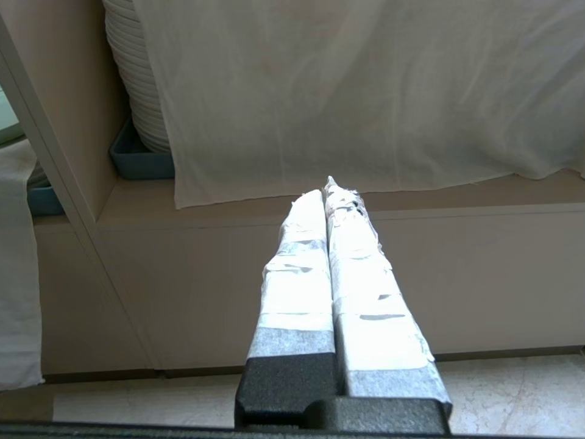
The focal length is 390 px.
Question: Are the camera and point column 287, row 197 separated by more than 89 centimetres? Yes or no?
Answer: no

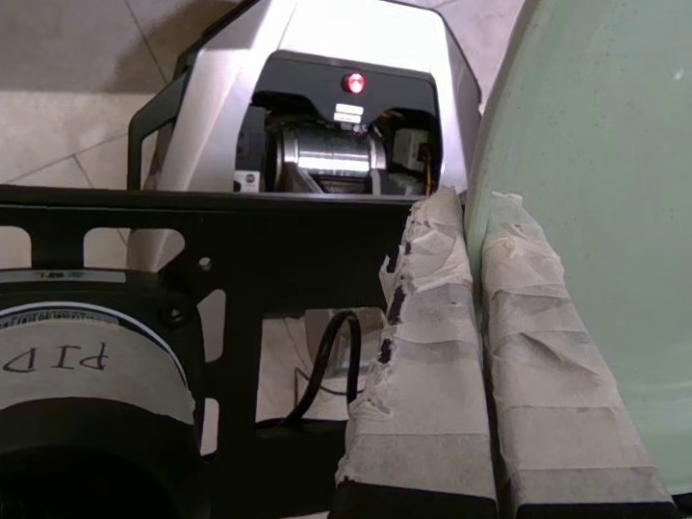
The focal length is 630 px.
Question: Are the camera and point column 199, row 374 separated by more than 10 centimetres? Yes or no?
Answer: yes

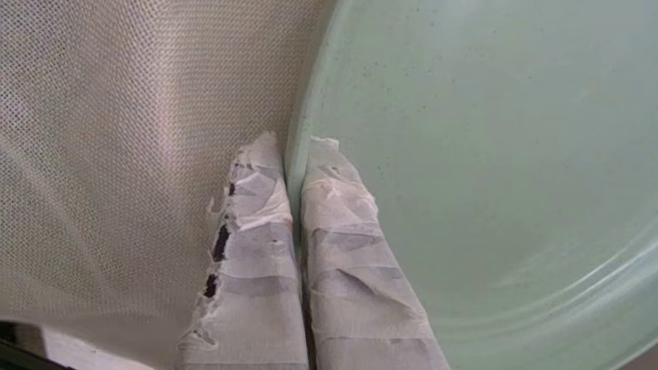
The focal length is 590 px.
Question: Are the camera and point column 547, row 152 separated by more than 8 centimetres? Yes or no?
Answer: yes

